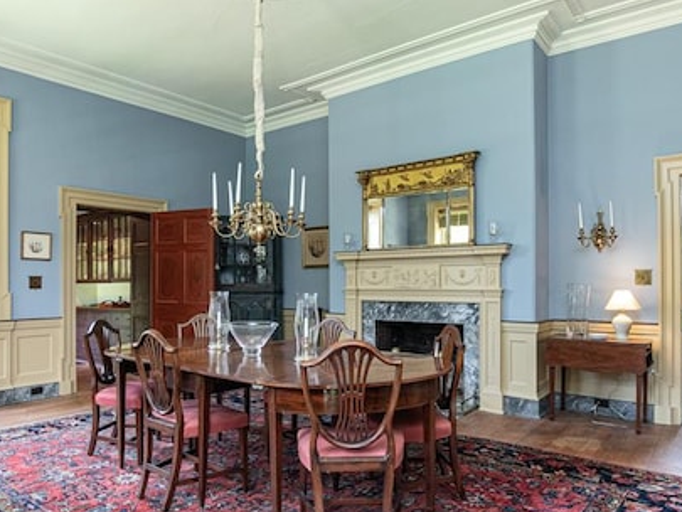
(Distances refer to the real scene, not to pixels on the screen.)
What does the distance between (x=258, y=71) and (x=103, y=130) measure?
11.1 ft

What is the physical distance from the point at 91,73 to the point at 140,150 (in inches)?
38.9

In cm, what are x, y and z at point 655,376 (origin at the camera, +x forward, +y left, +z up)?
(457, -263, -101)

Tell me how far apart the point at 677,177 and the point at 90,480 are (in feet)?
16.1

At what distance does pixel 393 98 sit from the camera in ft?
18.6

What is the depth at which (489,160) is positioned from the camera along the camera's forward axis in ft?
16.5

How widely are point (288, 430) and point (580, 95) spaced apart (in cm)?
390

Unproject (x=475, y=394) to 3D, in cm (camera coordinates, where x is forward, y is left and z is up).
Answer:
(497, -123, -128)

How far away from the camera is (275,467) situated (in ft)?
8.20

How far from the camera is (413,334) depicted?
5616mm

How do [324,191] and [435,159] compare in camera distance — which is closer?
[435,159]

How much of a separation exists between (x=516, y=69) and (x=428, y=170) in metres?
1.17

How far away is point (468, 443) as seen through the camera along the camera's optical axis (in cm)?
392

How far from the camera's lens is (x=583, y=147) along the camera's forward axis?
4947 mm

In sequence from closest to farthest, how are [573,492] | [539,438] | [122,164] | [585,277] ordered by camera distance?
[573,492] → [539,438] → [585,277] → [122,164]

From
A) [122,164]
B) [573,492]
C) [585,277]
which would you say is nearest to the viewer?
[573,492]

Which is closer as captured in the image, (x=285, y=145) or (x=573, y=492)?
(x=573, y=492)

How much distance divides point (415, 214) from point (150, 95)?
11.5 ft

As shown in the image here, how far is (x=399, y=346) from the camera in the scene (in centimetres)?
572

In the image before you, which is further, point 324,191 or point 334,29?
point 324,191

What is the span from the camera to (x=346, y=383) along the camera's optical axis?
7.71 ft

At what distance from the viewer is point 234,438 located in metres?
4.13

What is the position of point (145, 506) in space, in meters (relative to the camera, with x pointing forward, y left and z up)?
(2.84, 1.05, -1.34)
